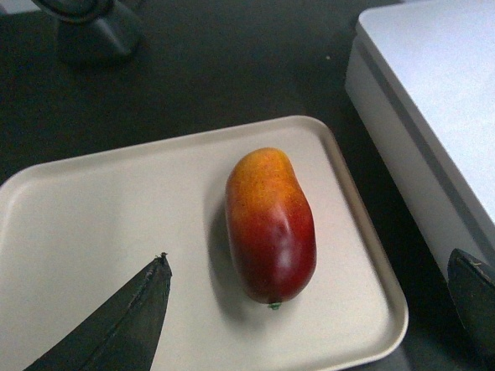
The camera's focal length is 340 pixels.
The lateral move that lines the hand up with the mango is 12 millimeters left.
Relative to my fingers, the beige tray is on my left.
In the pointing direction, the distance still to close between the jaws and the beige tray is 163 millimeters.
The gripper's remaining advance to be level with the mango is 102 millimeters.
